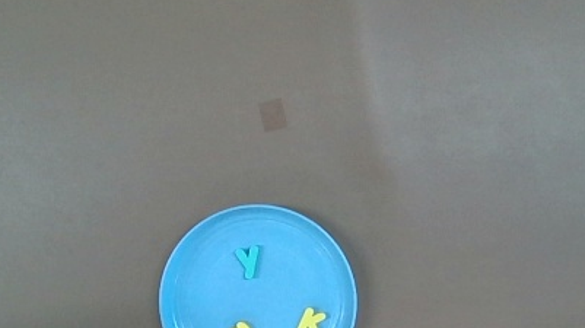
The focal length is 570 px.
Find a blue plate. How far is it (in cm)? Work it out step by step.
Position in the image: (215, 292)
Endpoints: (159, 302), (356, 302)
Apparent size = 356 - 159 = 197 px
Physical size ≈ 19.8 cm
Distance from the camera = focal length * physical size / apparent size = 570 * 19.8 / 197 = 57.3 cm
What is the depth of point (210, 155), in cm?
57.7
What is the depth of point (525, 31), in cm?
56.6
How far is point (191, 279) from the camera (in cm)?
57.9
